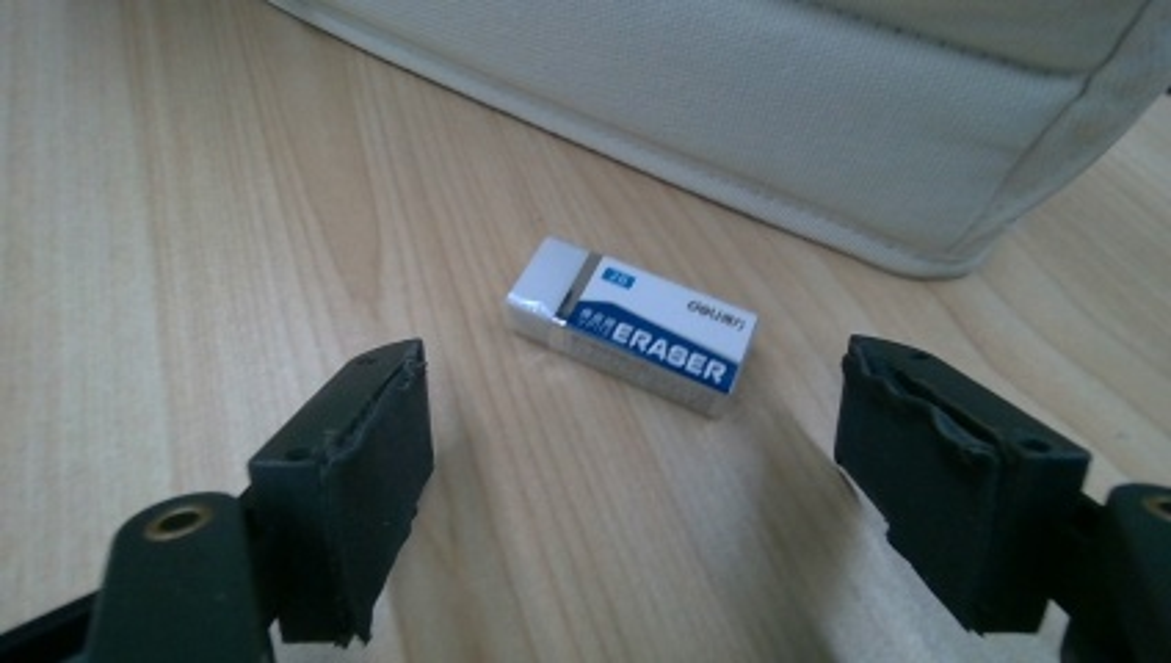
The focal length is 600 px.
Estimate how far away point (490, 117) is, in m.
0.15
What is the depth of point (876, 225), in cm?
11.5
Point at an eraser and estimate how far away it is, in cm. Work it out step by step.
Pixel: (617, 316)
Endpoints: (518, 279), (741, 368)
Span in pixels = √((741 - 518)² + (368 - 279)²) = 240 px
True span ≈ 4.2 cm
Depth = focal length × true span / span in pixels = 600 × 4.2 / 240 = 10.5 cm
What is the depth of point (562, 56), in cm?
12.8
